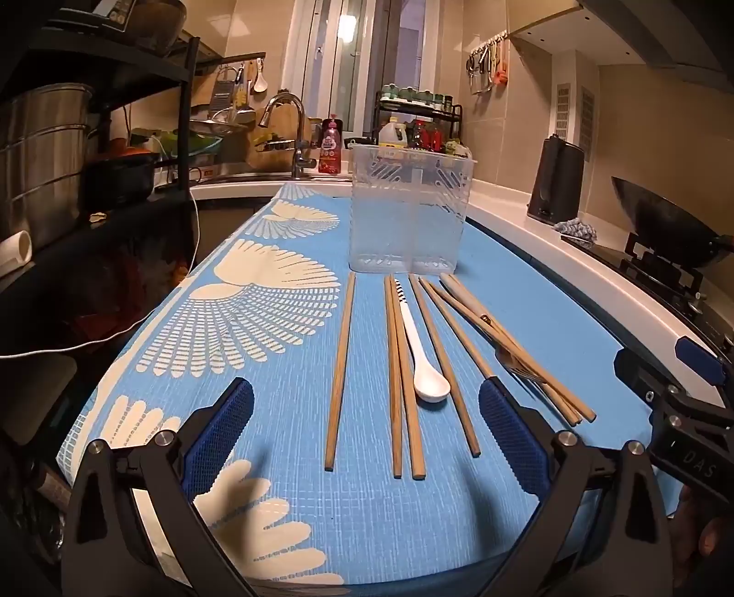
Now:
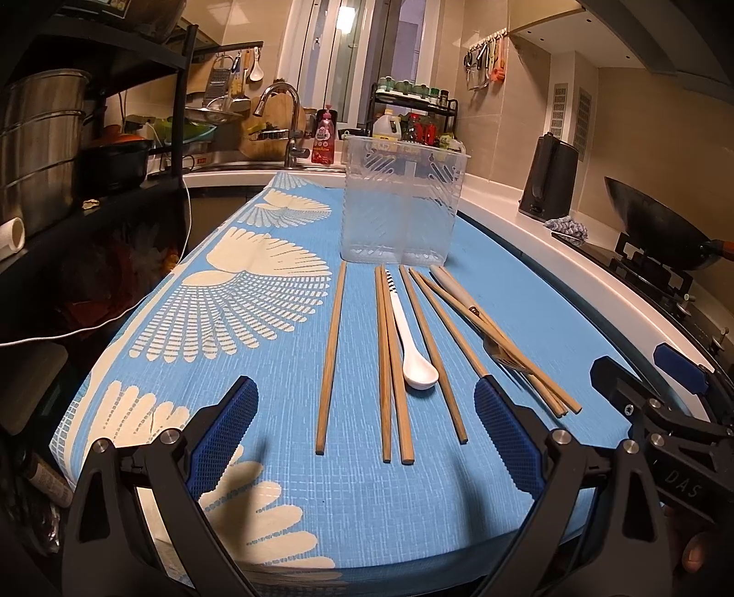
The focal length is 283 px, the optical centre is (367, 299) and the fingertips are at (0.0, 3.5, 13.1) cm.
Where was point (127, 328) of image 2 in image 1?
[134, 342]
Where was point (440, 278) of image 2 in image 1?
[450, 286]
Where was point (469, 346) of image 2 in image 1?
[480, 355]
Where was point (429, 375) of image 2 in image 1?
[441, 387]
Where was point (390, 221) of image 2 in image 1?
[398, 229]
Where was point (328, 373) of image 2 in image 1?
[337, 387]
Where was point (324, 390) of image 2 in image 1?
[334, 404]
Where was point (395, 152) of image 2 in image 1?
[401, 159]
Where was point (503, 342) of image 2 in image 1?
[515, 350]
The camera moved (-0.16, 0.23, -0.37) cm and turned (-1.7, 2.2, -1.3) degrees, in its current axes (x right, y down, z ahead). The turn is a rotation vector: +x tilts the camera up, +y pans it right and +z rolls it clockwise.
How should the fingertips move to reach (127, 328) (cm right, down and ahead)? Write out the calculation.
In image 1: (134, 342)
Lens distortion: too large to triangulate
Depth by eye ≈ 16.6 cm
Right of the camera ≈ -19.4 cm
Down from the camera ≈ 2.3 cm
From the fingertips = (right, down, depth) - fingertips = (-19.4, 2.3, 16.6) - (0.0, 3.5, 13.1) = (-19.4, -1.2, 3.5) cm
Between the fingers? no
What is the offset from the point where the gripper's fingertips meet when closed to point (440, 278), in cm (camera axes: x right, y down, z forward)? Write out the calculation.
In image 1: (450, 286)
Lens distortion: small
Without the rotation = (450, 286) rotated by (1.7, -2.2, 1.3) degrees = (439, 280)
Disparity in y = 280 - 278 = 2 px, too small to triangulate
Depth by eye ≈ 31.6 cm
Right of the camera ≈ 8.4 cm
Down from the camera ≈ -2.4 cm
From the fingertips = (right, down, depth) - fingertips = (8.4, -2.4, 31.6) - (0.0, 3.5, 13.1) = (8.4, -5.9, 18.5) cm
Between the fingers? no
